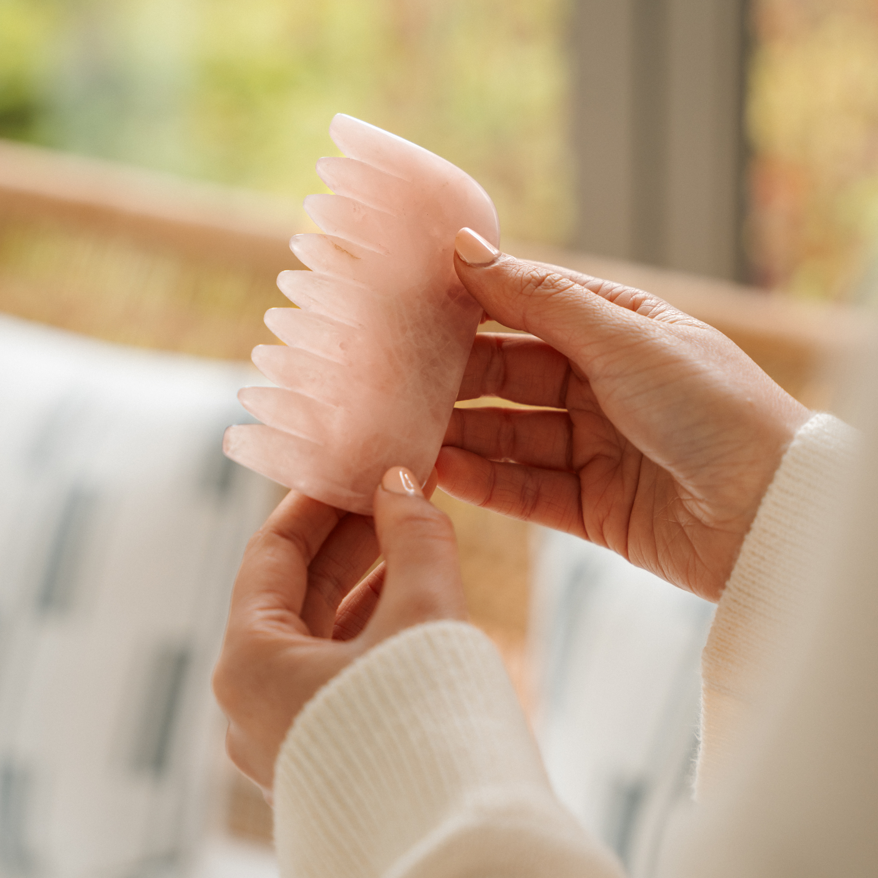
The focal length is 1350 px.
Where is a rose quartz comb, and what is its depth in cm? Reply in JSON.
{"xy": [367, 325], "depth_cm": 33.2}
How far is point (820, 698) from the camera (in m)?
0.22
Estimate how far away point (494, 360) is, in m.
0.38
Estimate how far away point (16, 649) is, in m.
0.44
